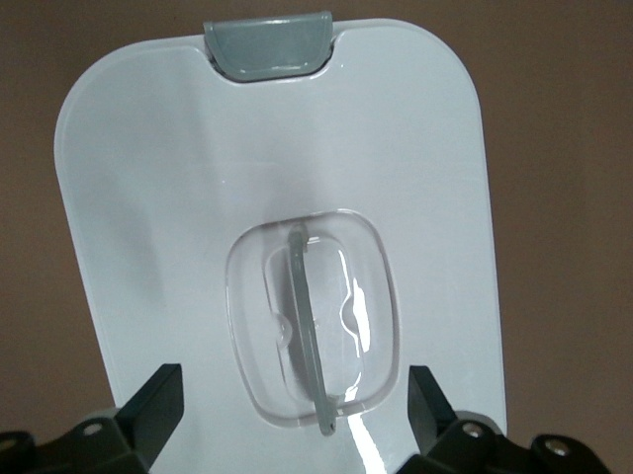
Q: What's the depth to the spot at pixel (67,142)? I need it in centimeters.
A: 18.8 cm
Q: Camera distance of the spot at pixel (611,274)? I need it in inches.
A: 17.3 in
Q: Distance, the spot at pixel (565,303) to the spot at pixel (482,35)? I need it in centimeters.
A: 30.5 cm
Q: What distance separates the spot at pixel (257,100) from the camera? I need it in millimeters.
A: 197 mm
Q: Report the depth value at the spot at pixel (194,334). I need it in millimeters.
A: 217 mm
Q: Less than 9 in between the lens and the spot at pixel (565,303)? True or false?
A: False
